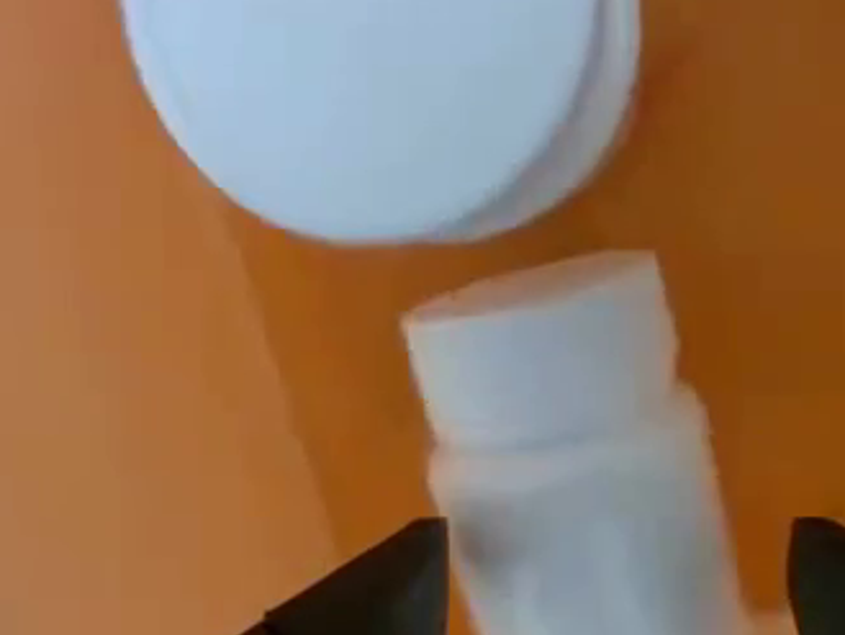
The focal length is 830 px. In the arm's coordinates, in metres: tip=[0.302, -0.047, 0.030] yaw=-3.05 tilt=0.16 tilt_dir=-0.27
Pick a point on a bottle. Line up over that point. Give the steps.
Bottle: pixel (584, 582)
Spot straight below the gripper: (615, 549)
Gap right in the image ≈ -0.003 m
Gap up in the image ≈ -0.001 m
Image right, in the arm's axes = (cos(yaw), sin(yaw)) = (cos(-3.05), sin(-3.05)) = (-0.996, -0.091)
Image up, in the arm's axes = (-sin(yaw), cos(yaw)) = (0.091, -0.996)
Move = gap right * image right + gap up * image up = -0.003 * (-0.996, -0.091) + (-0.001) * (0.091, -0.996) = (0.003, 0.001) m
Target = tip + move = (0.302, -0.047) + (0.003, 0.001) = (0.305, -0.046) m
Length of the move = sqrt(0.003^2 + 0.001^2) = 0.003 m
Lined up before moving (within 0.02 m)? 0.003 < 0.02, so yes
